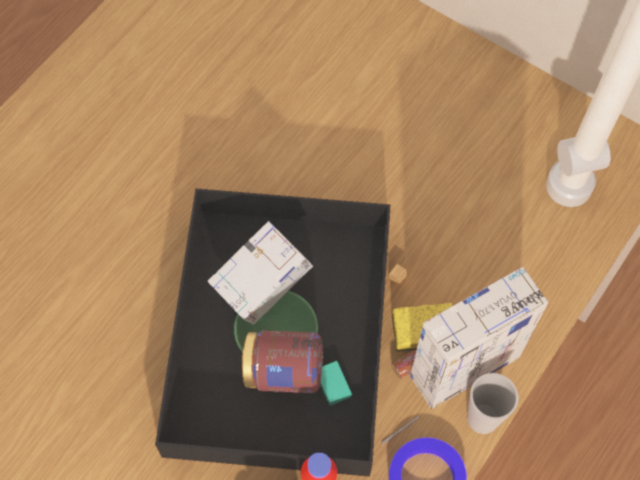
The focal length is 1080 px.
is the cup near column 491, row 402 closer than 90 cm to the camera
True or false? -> false
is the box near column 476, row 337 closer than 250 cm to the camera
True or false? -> true
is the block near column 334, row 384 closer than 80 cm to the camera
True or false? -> false
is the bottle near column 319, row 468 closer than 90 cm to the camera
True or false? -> false
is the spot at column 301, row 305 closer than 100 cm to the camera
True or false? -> false
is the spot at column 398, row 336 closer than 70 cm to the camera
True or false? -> false
